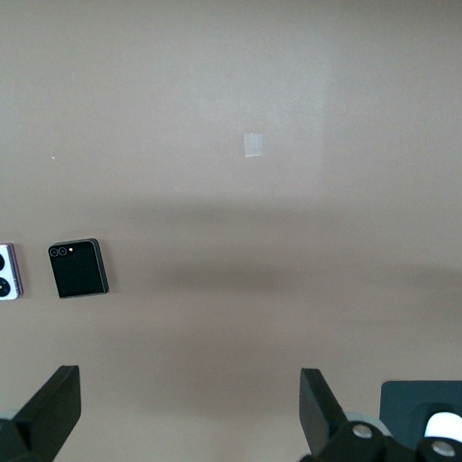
In the camera's frame, with x right, y up, z backward, what is the (x, y, z) position of the mouse in inches?
Answer:
13.6, -11.2, -21.9
If the camera's axes are x right, y up, z backward, what are the coordinates of the small square black phone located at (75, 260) relative to the camera, in inches?
Answer:
-7.9, -1.4, -21.3
